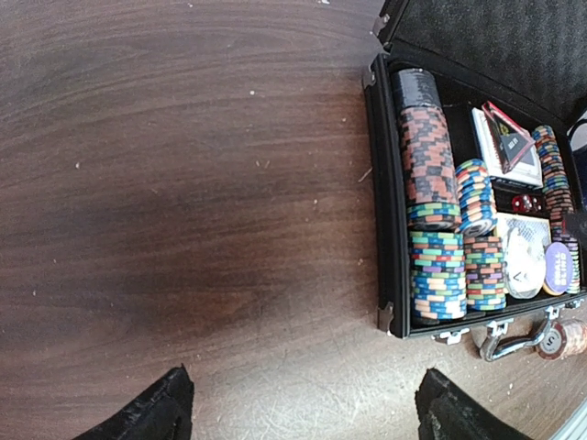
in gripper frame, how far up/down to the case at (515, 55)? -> 0.149 m up
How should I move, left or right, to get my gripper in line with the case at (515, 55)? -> Right
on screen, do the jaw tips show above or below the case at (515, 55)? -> Below
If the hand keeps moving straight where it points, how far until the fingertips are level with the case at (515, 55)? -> 0.200 m
